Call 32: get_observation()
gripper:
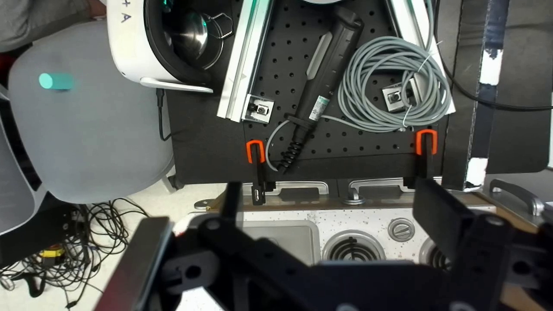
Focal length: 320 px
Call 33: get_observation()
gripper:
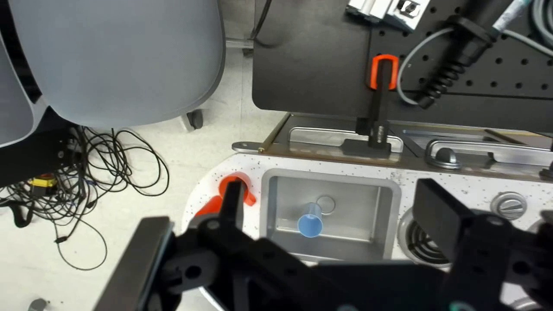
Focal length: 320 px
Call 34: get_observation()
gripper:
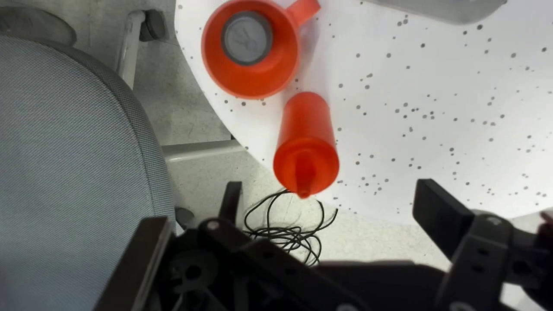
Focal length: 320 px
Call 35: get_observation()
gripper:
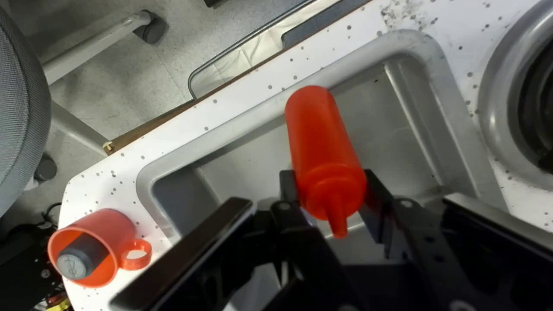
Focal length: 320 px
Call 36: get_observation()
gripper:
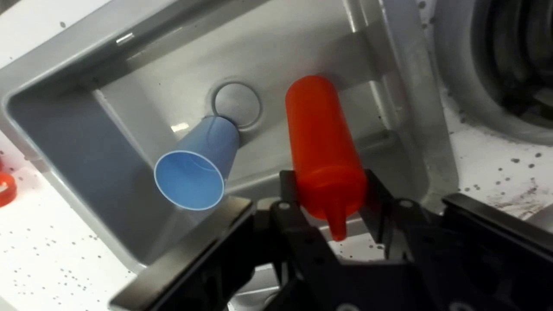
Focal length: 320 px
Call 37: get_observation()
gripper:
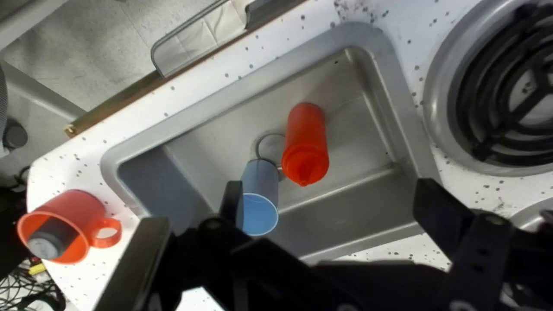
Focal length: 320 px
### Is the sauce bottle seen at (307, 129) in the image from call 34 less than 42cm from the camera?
Yes.

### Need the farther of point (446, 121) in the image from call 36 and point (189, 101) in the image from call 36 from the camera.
Point (189, 101) in the image from call 36.

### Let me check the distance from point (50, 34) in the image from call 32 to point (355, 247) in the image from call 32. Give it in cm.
99.0cm.

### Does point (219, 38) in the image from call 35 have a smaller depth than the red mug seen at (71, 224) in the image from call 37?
No.

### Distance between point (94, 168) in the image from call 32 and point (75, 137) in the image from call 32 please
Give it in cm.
10.1cm.

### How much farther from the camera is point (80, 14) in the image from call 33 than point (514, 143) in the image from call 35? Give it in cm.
47.2cm.

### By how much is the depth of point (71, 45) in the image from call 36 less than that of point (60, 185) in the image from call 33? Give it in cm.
118.8cm.

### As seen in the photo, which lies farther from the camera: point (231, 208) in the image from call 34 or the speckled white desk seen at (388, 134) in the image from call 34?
The speckled white desk seen at (388, 134) in the image from call 34.

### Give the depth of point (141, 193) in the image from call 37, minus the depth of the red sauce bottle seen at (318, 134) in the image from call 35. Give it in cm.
12.5cm.

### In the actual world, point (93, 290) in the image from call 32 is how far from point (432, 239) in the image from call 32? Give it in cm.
178.6cm.

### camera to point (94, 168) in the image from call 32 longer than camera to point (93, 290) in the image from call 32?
No.

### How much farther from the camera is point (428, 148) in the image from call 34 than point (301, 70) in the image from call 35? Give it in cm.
3.5cm.

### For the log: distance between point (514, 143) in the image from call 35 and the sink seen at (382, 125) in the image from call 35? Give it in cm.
10.5cm.

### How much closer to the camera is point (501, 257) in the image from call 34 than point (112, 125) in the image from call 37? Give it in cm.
16.7cm.

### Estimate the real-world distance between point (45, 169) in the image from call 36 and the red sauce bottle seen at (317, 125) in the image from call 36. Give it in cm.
19.2cm.

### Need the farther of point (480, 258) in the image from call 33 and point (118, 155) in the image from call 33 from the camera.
Point (118, 155) in the image from call 33.

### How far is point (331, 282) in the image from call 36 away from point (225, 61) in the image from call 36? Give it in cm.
19.9cm.

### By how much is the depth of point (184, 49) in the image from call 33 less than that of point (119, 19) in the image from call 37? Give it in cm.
10.1cm.

